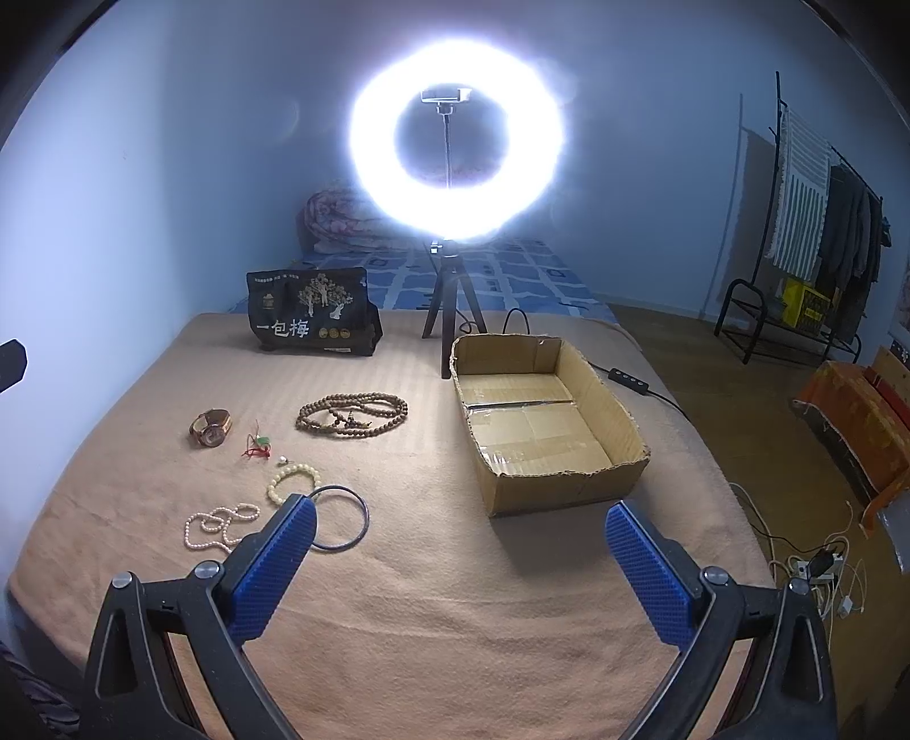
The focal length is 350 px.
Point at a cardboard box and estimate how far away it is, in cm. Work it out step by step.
Position in the image: (554, 440)
Edge pixels: (470, 435), (616, 398)
Size in the image = sqrt((616 - 470)**2 + (435 - 398)**2) = 151 px
True size ~ 18.2 cm
Depth = focal length * true size / size in the image = 350 * 18.2 / 151 = 42.2 cm
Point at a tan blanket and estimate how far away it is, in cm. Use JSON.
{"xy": [456, 623], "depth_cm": 23.7}
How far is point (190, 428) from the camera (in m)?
0.367
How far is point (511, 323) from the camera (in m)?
0.691
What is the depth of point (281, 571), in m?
0.078
